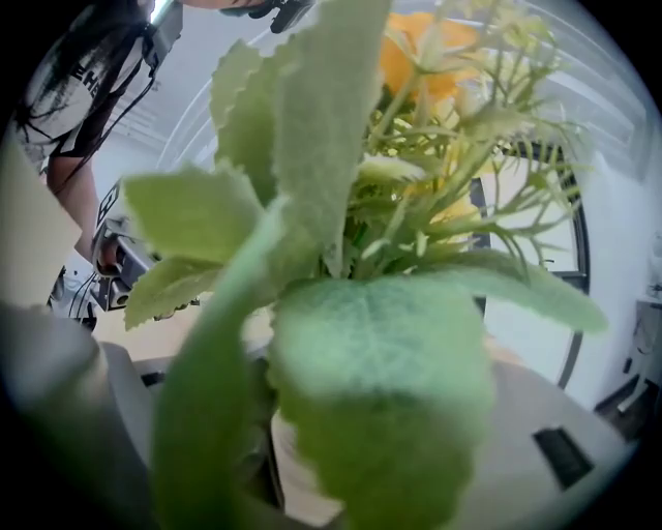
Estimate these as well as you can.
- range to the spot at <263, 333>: 40.8 cm.
